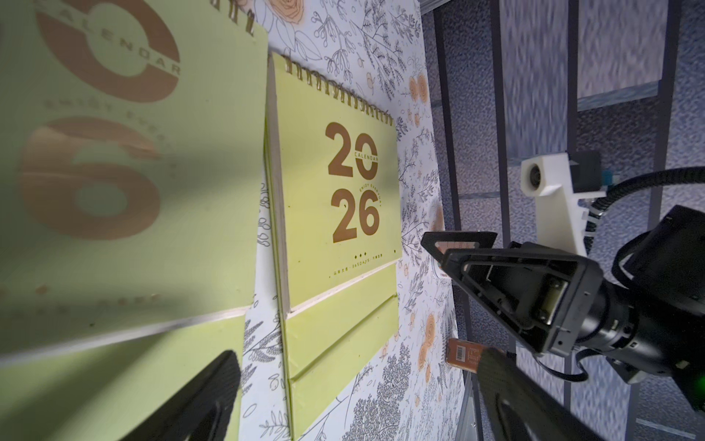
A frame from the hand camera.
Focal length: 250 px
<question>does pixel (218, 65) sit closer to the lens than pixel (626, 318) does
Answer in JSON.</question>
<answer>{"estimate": true}</answer>
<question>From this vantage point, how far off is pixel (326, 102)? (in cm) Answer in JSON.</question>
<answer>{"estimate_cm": 17.1}</answer>
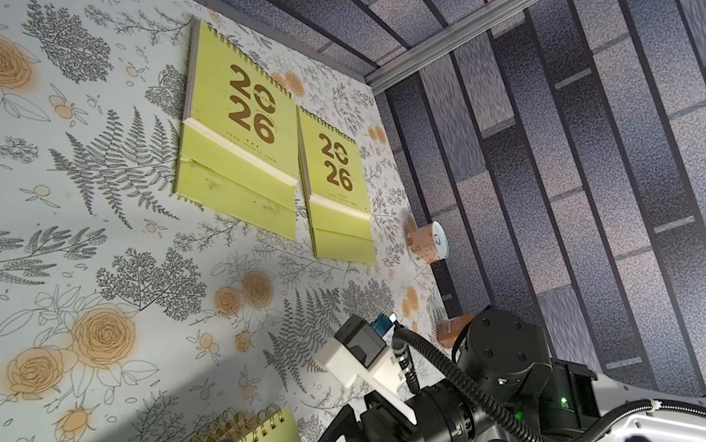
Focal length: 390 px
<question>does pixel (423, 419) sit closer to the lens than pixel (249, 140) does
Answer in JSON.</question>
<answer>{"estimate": true}</answer>
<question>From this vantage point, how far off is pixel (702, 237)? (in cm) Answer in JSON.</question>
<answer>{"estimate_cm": 62.9}</answer>
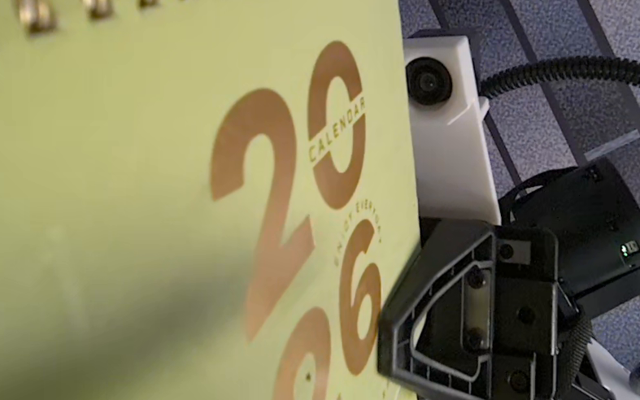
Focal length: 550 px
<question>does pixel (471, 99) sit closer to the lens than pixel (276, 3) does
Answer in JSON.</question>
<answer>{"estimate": false}</answer>
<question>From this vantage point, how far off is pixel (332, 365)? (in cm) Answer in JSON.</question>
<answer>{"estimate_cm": 13.2}</answer>
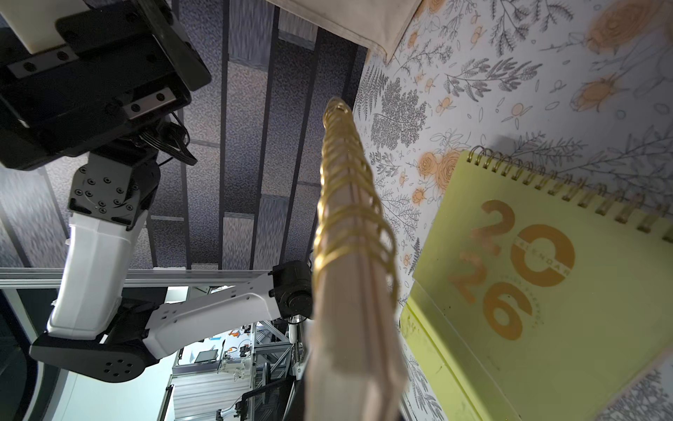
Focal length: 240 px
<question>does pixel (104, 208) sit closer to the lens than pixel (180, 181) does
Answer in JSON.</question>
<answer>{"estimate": true}</answer>
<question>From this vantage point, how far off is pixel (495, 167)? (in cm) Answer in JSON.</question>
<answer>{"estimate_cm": 18.6}</answer>
